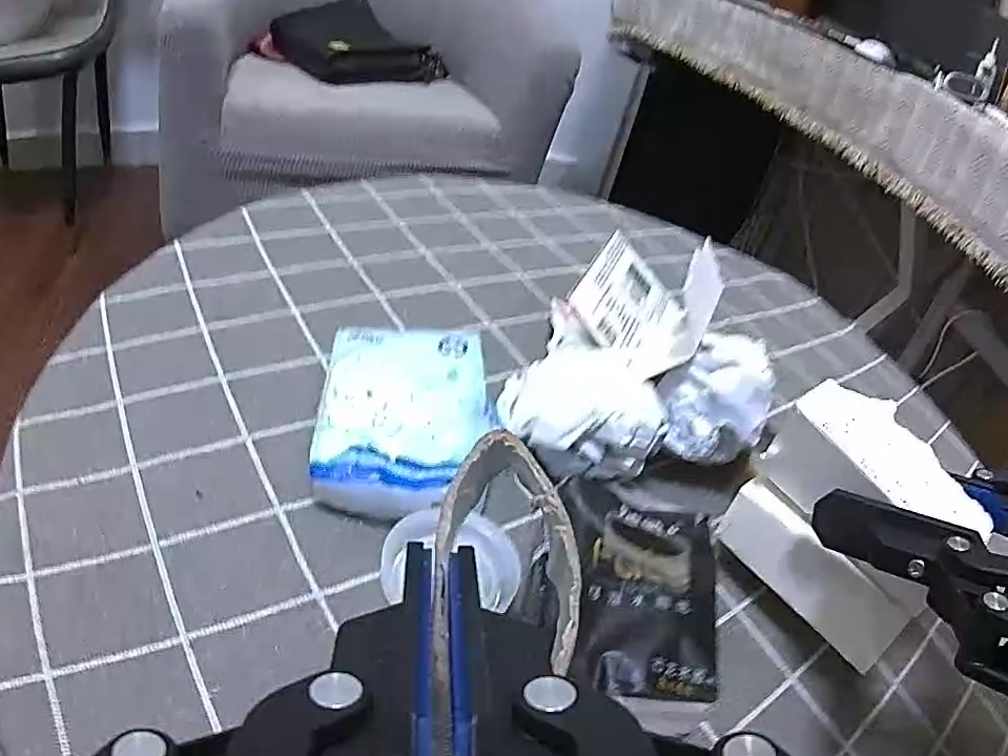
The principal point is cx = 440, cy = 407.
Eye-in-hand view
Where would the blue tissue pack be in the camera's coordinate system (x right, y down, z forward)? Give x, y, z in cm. (-1.4, 0.3, 21.1)
